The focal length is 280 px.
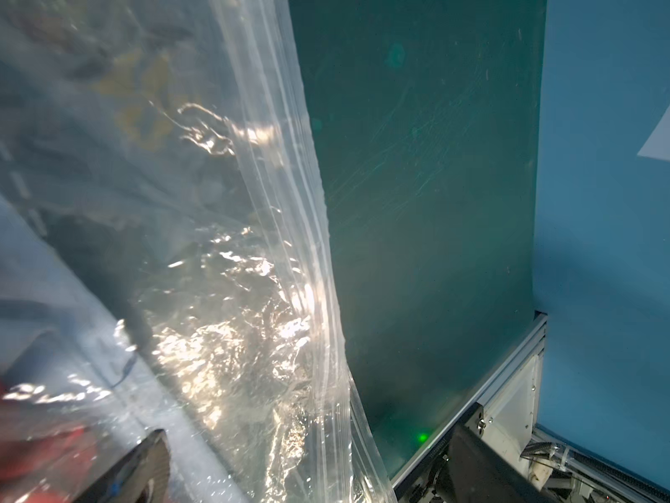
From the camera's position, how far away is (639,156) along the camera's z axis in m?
0.335

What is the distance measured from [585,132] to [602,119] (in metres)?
0.016

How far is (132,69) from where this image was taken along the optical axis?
12.5 centimetres

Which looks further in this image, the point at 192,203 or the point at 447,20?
the point at 447,20

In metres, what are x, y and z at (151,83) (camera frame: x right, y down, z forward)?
(-0.089, -0.077, 0.130)

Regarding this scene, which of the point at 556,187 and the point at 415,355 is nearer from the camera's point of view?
the point at 415,355

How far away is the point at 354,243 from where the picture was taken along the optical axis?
229 millimetres

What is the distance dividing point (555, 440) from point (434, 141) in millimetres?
692

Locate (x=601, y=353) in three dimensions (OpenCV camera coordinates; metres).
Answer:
(0.414, 0.150, 0.475)

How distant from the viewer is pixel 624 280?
0.403m

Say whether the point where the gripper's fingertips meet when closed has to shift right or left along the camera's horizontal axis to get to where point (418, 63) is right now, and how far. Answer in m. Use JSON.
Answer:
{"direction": "right", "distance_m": 0.071}

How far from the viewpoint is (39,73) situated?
10.7cm

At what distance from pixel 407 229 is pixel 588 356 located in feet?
1.468

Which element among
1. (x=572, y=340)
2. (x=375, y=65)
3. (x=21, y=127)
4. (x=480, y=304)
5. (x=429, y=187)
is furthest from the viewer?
(x=572, y=340)

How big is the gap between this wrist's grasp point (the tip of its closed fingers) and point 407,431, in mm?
312

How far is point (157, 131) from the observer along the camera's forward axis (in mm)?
135

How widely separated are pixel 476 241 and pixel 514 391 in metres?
0.334

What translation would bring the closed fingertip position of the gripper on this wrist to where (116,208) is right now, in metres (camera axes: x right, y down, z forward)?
(-0.101, -0.072, 0.036)

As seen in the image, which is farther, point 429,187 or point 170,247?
point 429,187

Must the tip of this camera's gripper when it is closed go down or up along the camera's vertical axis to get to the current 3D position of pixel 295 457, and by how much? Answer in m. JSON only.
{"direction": "down", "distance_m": 0.120}

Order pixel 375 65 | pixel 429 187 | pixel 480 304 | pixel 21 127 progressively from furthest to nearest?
pixel 480 304
pixel 429 187
pixel 375 65
pixel 21 127

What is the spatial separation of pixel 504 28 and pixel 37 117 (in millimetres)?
356

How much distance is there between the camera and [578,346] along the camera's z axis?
1.614 ft

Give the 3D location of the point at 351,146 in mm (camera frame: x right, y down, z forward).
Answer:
(11, -71, 206)

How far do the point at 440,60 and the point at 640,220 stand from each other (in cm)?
31.8

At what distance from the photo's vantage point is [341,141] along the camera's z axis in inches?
7.91

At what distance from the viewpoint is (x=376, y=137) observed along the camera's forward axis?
0.713ft
